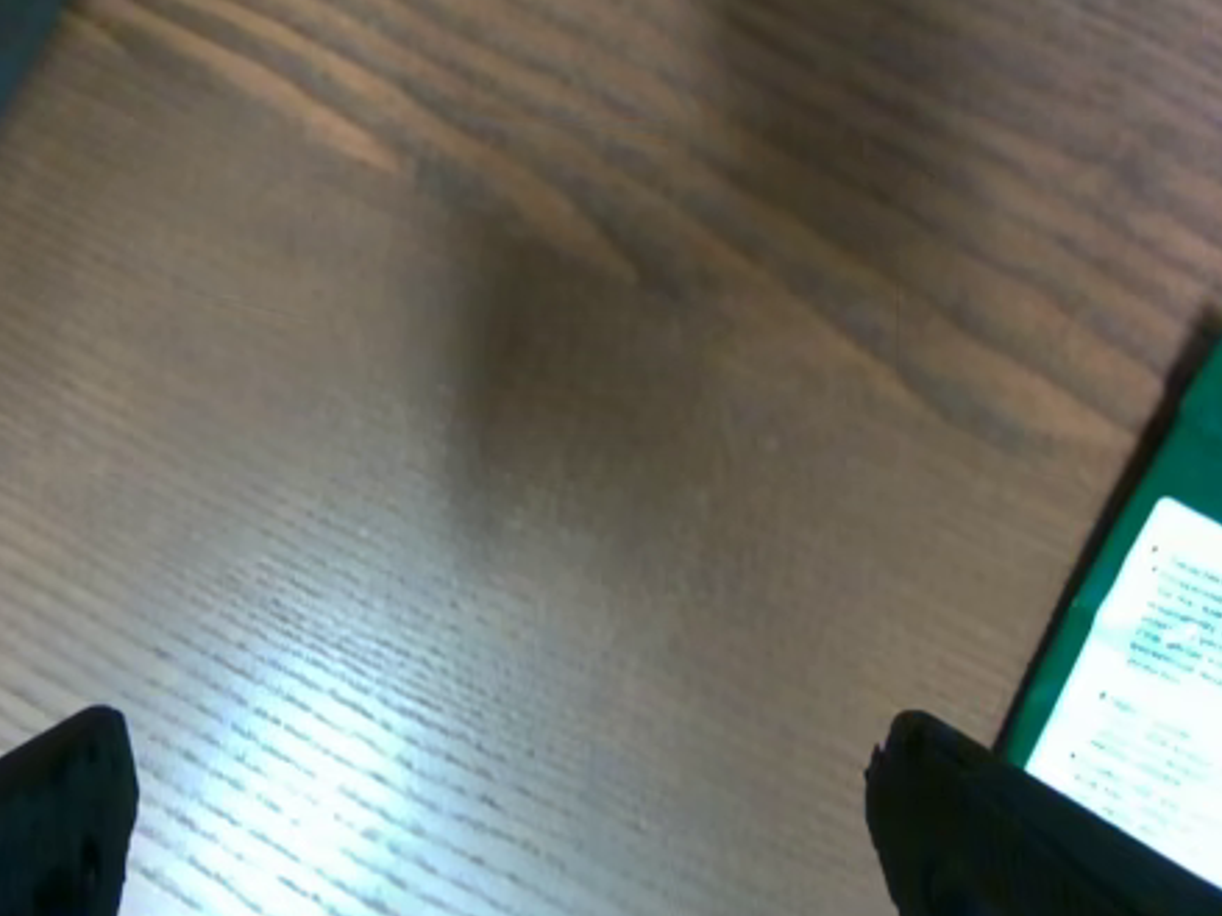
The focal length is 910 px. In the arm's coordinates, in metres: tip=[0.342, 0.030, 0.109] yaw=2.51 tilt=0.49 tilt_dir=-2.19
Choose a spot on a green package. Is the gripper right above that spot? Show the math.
Green package: at (1198, 716)
Spot straight below the gripper: (496, 603)
Offset right in the image ≈ 0.158 m
Offset up in the image ≈ -0.023 m
Image right, in the arm's axes = (cos(yaw), sin(yaw)) = (cos(2.51), sin(2.51)) = (-0.807, 0.590)
Image up, in the arm's axes = (-sin(yaw), cos(yaw)) = (-0.590, -0.807)
Move = offset right × image right + offset up × image up = 0.158 × (-0.807, 0.590) + (-0.023) × (-0.590, -0.807) = (-0.114, 0.112) m
New position = tip + move = (0.342, 0.030) + (-0.114, 0.112) = (0.228, 0.142) m
Distance to move = √((-0.114)² + 0.112²) = 0.160 m
Lined up (within 0.02 m)? 0.160 ≥ 0.02, so no
